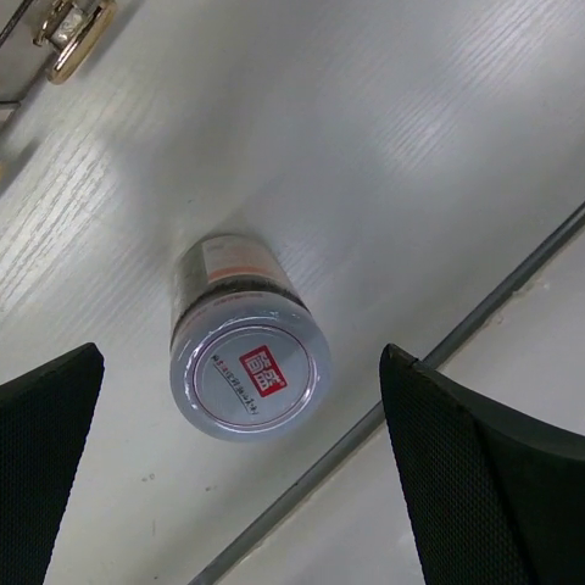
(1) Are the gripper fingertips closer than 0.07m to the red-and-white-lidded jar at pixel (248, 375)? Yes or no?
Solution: yes
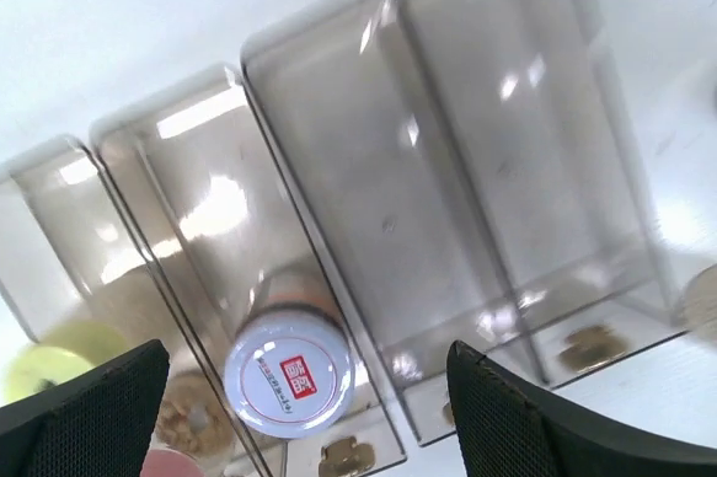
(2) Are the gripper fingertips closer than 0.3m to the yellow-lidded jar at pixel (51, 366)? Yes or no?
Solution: yes
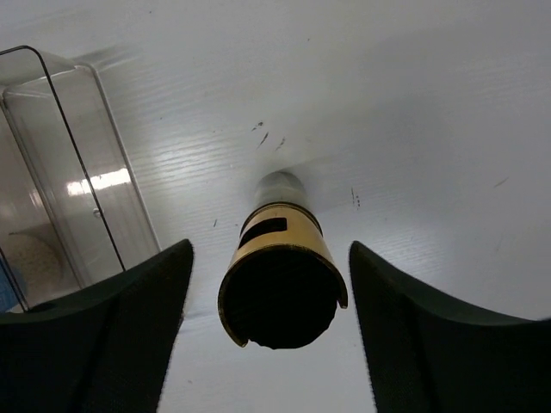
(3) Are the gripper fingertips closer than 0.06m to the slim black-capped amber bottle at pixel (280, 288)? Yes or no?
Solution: yes
